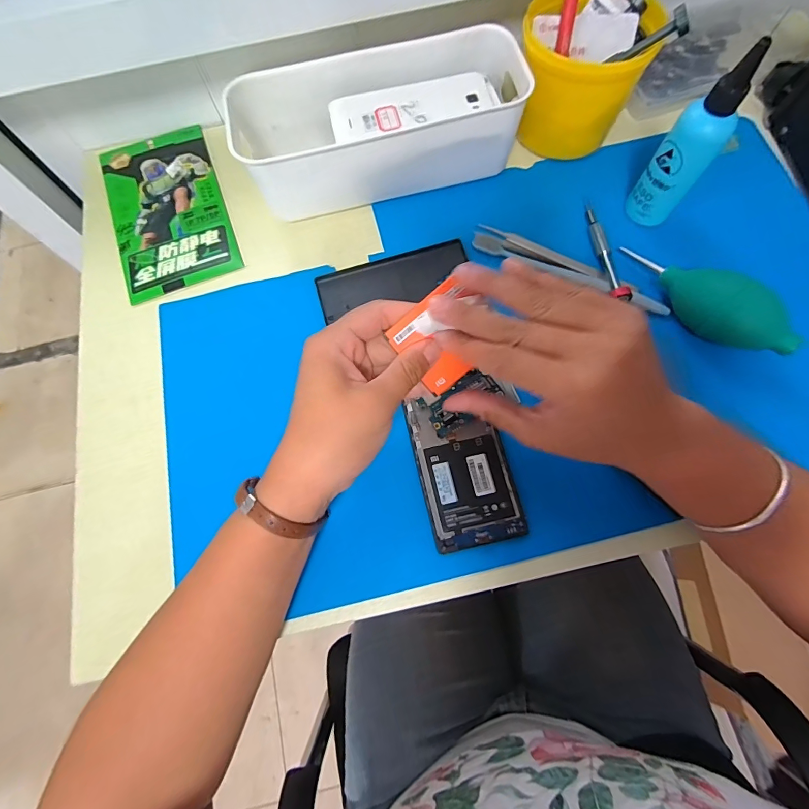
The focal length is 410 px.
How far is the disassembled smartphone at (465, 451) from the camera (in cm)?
31.6
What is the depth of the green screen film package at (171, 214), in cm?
40.0
